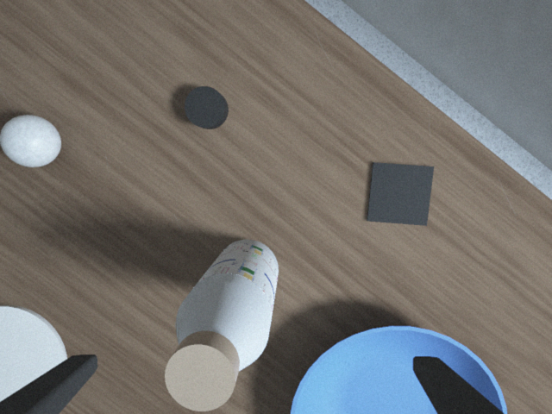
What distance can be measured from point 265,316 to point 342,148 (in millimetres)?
156

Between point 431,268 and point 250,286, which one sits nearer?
point 250,286

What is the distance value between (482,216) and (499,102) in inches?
30.41

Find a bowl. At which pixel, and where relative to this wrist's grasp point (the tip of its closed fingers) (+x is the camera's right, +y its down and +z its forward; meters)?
(386, 373), offset (0.100, 0.096, 0.213)

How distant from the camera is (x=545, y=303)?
1.019ft

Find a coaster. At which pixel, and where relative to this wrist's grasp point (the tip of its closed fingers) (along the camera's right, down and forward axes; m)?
(26, 348), offset (-0.212, 0.080, 0.227)

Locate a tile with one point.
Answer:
(399, 193)

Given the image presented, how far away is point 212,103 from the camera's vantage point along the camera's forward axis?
0.289 meters

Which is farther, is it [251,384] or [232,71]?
[251,384]

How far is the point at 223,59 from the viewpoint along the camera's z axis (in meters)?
0.300

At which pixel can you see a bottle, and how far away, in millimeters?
[222,325], 180 millimeters

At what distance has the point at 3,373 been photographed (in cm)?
33.9

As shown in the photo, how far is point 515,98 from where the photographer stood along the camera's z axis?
864 mm

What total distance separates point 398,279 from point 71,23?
13.15 inches

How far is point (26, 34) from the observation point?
306 millimetres

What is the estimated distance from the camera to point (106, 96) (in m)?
0.308

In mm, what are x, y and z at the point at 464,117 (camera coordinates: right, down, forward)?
(521, -247, 1056)

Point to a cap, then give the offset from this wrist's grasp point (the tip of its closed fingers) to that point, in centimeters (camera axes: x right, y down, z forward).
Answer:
(206, 108), offset (-4.6, -11.9, 18.2)

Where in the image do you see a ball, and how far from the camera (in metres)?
(30, 141), 0.279 metres

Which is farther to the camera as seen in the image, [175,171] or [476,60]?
[476,60]

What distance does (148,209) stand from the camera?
12.52 inches

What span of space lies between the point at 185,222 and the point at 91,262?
0.292ft

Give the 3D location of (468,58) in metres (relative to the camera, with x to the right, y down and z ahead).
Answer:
(0.429, -0.331, 0.850)
